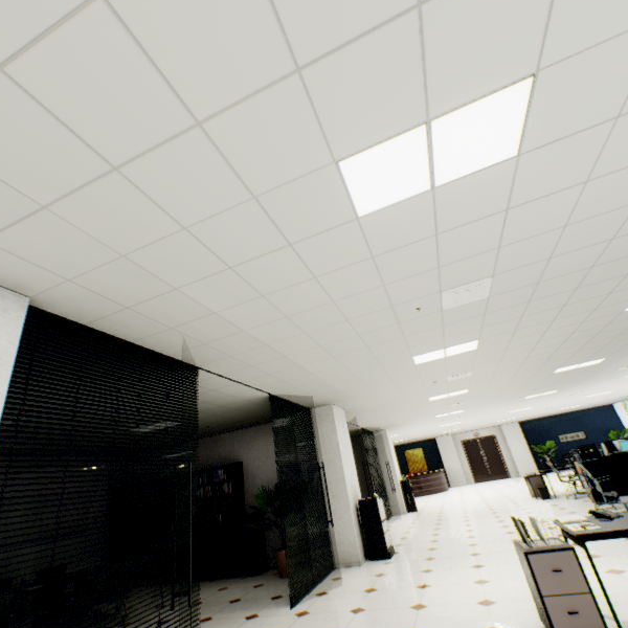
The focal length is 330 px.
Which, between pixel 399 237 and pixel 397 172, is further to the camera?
pixel 399 237

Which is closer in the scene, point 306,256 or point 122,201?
point 122,201

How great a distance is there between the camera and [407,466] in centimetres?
2235

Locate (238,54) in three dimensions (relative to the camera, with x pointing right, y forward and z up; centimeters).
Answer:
(-30, 133, 102)

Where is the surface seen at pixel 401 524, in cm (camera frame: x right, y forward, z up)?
(260, 987, -628)

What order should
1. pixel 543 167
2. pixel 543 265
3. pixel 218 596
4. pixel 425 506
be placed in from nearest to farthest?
1. pixel 543 167
2. pixel 543 265
3. pixel 218 596
4. pixel 425 506

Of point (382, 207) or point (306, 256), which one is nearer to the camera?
point (382, 207)

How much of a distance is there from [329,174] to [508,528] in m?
8.53

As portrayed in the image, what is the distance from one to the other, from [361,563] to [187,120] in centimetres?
733

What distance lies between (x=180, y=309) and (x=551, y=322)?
4982mm

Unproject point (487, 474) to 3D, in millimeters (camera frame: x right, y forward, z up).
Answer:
(10746, 20727, -9986)

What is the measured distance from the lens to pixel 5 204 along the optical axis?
5.71ft

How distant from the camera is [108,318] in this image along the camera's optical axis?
9.43 ft

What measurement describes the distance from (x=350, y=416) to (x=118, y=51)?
908 centimetres

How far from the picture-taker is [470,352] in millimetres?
5553

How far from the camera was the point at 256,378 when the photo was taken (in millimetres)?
4995

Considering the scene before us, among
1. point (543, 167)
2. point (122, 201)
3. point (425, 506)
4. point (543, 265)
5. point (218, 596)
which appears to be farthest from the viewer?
point (425, 506)

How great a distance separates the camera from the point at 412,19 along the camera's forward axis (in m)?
1.33

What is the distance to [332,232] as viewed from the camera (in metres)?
2.36

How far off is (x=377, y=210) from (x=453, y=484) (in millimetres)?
23187

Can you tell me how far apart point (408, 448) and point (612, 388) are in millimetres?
12508

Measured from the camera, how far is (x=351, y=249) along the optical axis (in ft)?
8.41

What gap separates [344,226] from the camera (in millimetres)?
2322
